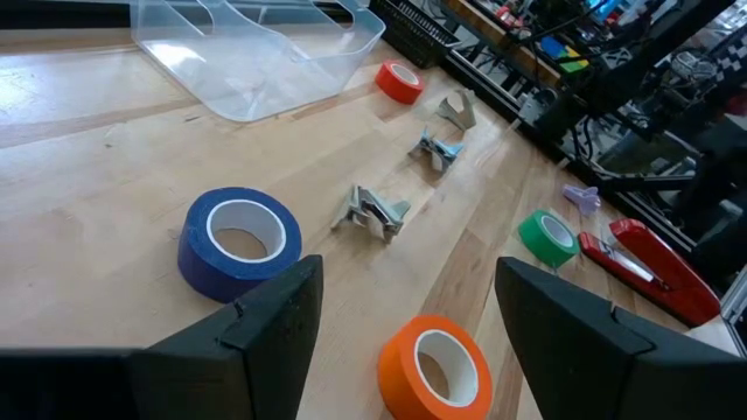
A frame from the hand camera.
- lateral correction for the green tape roll @ x=549, y=235: right
- end effector tip to the blue-purple tape roll @ x=239, y=243 distance (metres): 0.146
- end effector tip to the orange-red tape roll @ x=434, y=364 distance (metres): 0.149
- remaining end effector advance to the green tape roll @ x=549, y=235 (metres): 0.265
